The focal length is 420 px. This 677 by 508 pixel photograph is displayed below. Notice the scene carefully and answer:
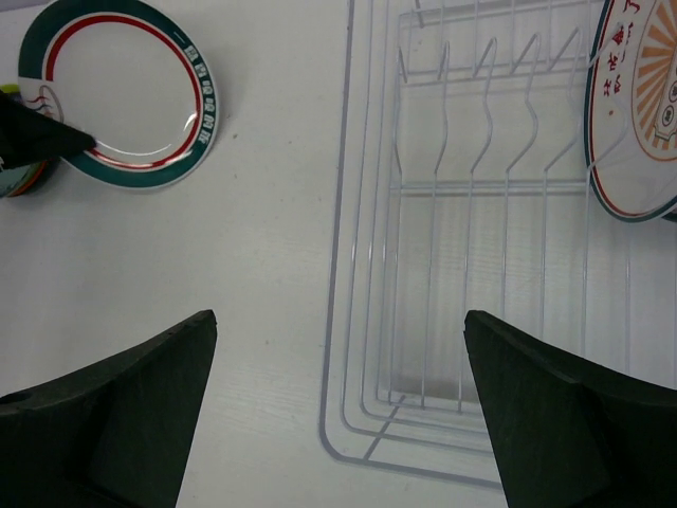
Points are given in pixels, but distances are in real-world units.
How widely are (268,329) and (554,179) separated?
0.303m

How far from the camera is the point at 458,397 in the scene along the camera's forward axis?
0.356 m

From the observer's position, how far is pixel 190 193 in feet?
1.562

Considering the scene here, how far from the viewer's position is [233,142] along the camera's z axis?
46.5 centimetres

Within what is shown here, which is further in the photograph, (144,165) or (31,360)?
(31,360)

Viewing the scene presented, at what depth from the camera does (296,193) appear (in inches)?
17.02

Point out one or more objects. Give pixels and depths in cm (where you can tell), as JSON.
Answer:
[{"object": "orange-sunburst plate", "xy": [640, 106], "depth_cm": 28.4}, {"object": "wire dish rack", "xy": [476, 265]}]

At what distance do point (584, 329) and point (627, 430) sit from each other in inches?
12.07

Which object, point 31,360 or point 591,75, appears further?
point 31,360

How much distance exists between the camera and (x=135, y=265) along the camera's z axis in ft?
1.609

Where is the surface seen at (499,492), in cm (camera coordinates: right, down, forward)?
(12.9, 19.5, 34.1)

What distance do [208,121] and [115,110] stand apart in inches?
4.66

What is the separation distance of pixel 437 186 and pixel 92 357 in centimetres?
44.6

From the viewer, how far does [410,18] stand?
412 millimetres

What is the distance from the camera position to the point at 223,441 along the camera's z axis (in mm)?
428

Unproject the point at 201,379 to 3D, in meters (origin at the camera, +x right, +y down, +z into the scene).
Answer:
(-0.046, 0.040, 0.134)

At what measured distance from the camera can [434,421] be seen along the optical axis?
364mm

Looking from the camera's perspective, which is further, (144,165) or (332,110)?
(144,165)
